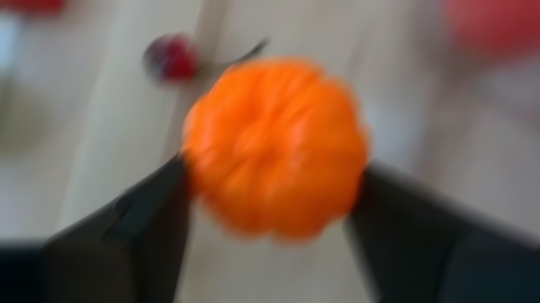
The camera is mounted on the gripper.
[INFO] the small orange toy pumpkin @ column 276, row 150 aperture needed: 5.1 cm
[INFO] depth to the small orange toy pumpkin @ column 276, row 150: 9.6 cm
